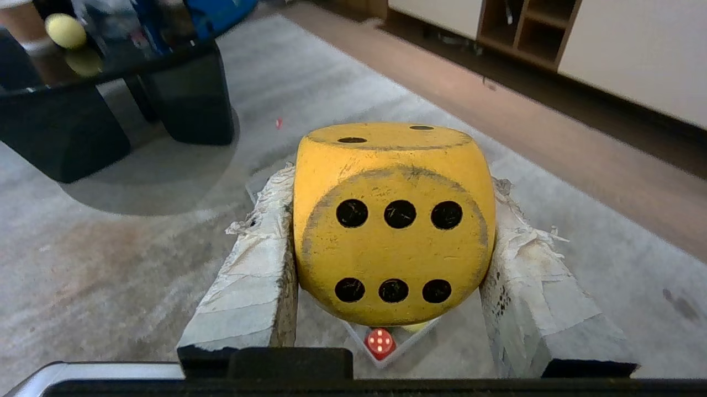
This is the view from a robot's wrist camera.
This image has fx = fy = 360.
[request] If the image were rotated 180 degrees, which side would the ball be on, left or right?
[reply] Right.
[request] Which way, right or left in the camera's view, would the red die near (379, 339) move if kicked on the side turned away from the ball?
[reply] Left.
